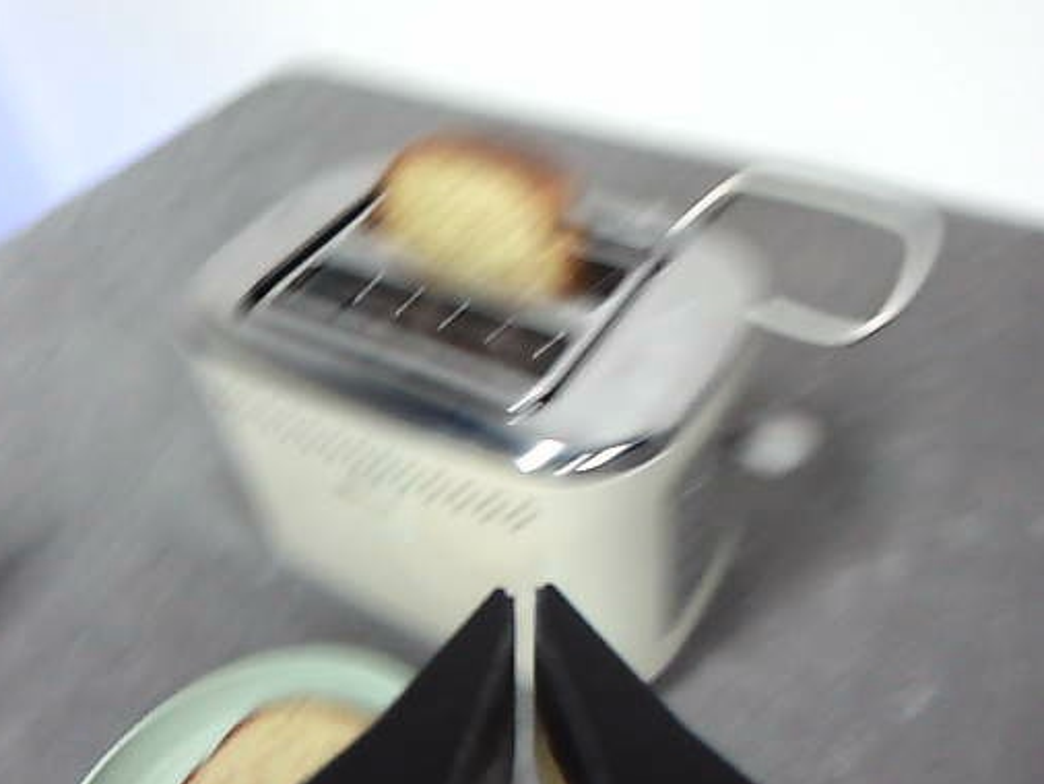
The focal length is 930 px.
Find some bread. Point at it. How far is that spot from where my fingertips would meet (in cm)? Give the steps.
Where the fingertips would meet: at (527, 614), depth ≈ 12.3 cm
Bread: at (473, 207), depth ≈ 41.6 cm
Ahead = object depth - fingertip depth = 41.6 - 12.3 = 29.3 cm
Right of the fingertips ≈ -2.2 cm
Down from the fingertips ≈ -11.2 cm
Straight-line distance = sqrt(ahead^2 + right^2 + down^2) = sqrt(29.3^2 + (-2.2)^2 + (-11.2)^2) = 31.4 cm
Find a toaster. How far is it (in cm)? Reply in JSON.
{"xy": [436, 446], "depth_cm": 35.5}
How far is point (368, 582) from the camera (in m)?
0.469
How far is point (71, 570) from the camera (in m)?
0.556
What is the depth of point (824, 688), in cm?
45.1
